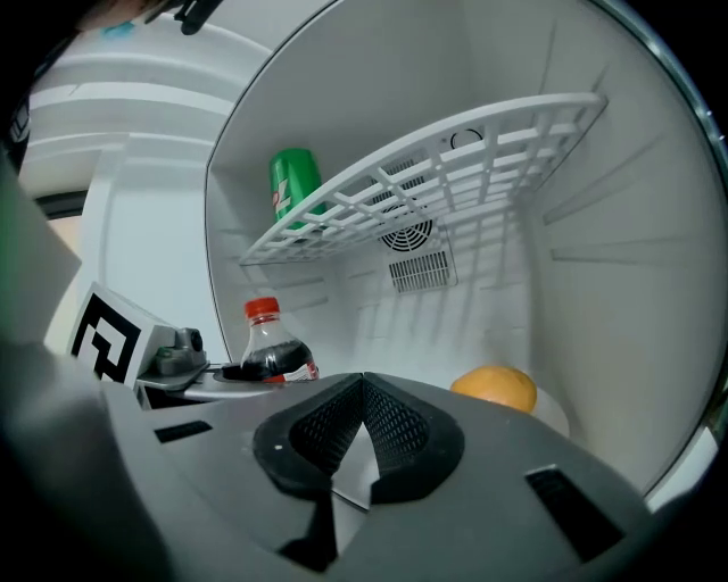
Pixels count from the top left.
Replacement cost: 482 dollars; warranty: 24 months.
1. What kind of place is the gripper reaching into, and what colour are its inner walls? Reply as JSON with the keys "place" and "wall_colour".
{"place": "inside of a small fridge", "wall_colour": "white"}
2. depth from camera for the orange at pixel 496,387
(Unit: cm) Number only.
11.6
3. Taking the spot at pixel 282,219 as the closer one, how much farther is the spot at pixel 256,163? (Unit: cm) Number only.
6.5
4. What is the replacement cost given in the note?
The replacement cost is 482 dollars.
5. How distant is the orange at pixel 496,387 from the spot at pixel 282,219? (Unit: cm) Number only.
23.5
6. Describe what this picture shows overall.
A gripper with dark textured fingertips is reaching into a white compartment with a slatted rack and a round vent at the back. A green can stands on the rack, while a red-capped bottle of dark drink and a round orange-coloured fruit are lower down. A black and white square marker is visible at the left.
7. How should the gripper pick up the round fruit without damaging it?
Close the fingers gently around its middle, using just enough force to lift it without bruising the skin.
